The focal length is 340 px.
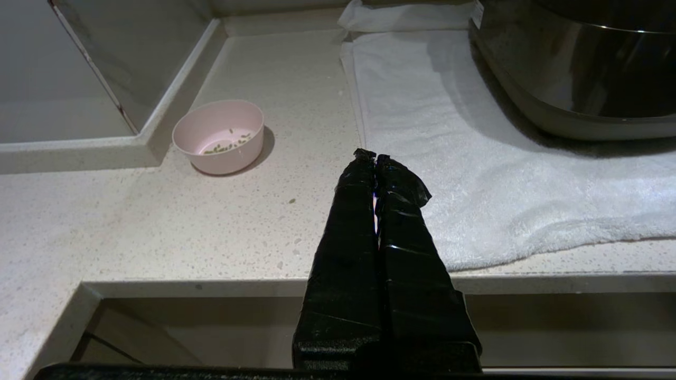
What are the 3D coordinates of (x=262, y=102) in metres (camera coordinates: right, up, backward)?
(-0.122, 0.150, -0.552)

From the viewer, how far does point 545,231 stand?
346mm

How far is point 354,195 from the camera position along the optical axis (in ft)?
0.37

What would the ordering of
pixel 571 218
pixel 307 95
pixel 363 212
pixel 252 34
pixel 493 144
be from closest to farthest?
pixel 363 212, pixel 571 218, pixel 493 144, pixel 307 95, pixel 252 34

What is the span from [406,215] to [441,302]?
31 mm

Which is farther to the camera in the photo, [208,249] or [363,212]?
[208,249]

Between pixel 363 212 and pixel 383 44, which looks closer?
pixel 363 212

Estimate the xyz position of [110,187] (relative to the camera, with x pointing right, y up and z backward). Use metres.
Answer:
(-0.304, 0.011, -0.454)

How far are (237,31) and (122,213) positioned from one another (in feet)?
1.58

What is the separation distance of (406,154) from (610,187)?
0.749 ft

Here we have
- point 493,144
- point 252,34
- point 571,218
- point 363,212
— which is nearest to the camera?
point 363,212

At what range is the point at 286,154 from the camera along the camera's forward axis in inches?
18.23

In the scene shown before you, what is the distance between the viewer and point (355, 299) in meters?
0.08

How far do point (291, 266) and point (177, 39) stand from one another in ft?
1.48

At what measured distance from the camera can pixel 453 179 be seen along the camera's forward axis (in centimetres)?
40.9

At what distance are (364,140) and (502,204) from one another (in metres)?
0.19

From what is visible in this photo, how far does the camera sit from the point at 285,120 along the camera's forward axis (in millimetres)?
517

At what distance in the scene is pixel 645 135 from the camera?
0.37 metres

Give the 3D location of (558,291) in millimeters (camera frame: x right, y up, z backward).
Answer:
(217, -95, -337)

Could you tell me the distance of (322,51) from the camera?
0.65 m

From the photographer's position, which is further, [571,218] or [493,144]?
[493,144]

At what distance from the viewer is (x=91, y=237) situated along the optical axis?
1.314 feet

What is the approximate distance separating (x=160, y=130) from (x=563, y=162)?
20.73 inches
